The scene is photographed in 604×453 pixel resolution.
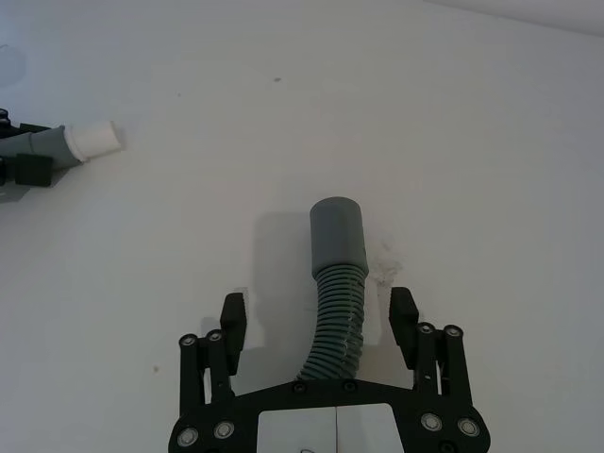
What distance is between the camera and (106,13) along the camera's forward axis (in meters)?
0.329

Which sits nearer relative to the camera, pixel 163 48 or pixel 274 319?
pixel 274 319

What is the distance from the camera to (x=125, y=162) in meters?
0.252

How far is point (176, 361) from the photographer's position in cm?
18.7

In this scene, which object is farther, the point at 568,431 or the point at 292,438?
the point at 568,431

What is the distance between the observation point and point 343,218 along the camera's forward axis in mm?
194

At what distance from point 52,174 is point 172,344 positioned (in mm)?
152

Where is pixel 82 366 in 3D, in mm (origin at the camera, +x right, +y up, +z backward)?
(-113, -72, -188)

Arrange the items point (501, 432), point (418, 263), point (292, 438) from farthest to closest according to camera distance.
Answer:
1. point (418, 263)
2. point (501, 432)
3. point (292, 438)

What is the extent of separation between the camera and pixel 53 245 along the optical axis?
8.88 inches

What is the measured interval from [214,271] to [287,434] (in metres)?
0.126

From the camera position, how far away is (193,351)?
142 millimetres

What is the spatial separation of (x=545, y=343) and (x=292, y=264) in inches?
5.52

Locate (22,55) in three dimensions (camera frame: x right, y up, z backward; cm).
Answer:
(-23.3, 14.2, -30.5)

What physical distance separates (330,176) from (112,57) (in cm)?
21.2

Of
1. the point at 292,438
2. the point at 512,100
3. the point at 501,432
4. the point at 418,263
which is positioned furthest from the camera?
the point at 512,100

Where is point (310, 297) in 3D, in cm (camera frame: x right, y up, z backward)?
(0.4, -3.9, -20.4)

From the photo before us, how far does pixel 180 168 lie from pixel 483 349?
211 mm

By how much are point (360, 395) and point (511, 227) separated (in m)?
0.165

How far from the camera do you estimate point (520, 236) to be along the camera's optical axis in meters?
0.221

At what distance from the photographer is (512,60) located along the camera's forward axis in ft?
0.947

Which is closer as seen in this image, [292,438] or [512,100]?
[292,438]

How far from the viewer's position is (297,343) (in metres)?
0.192
